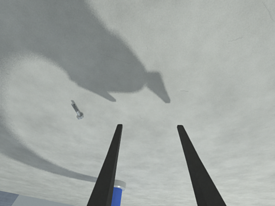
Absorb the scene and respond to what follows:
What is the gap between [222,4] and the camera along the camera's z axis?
0.267 ft

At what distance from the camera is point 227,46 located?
9.9 centimetres

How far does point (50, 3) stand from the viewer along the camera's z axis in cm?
8.6

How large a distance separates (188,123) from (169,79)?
0.089m

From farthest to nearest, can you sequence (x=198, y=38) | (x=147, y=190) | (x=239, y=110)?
(x=147, y=190), (x=239, y=110), (x=198, y=38)

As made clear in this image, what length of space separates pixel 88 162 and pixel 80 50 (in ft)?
0.993

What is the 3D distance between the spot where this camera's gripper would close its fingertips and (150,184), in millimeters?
403

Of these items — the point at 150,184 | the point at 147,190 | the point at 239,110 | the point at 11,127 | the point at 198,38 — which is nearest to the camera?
the point at 198,38

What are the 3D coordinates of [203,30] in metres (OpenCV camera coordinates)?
(0.057, -0.063, 0.092)

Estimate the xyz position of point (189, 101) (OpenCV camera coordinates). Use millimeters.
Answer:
(69, -3, 142)

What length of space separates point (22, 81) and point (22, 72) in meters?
0.014

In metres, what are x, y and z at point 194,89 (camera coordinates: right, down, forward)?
(0.070, -0.016, 0.131)

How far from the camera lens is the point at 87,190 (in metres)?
0.540

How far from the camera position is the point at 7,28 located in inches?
3.91

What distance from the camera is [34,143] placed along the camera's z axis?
9.62 inches

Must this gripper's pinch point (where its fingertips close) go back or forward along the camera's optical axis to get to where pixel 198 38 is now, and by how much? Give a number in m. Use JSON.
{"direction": "back", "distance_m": 0.034}

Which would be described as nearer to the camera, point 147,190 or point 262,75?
point 262,75

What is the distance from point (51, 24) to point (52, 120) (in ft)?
0.500

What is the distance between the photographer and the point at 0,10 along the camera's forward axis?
91 millimetres

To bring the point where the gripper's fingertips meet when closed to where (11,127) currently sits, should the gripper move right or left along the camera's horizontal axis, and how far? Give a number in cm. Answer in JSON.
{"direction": "left", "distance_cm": 25.9}

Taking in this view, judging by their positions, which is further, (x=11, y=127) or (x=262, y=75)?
(x=11, y=127)

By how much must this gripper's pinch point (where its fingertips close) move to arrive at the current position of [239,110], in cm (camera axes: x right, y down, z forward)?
(12.7, -1.7, 1.8)

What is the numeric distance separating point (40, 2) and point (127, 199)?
34.59 inches

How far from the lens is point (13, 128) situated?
0.685 ft

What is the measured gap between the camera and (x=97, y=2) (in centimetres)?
8.4

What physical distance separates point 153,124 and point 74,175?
15.88 inches
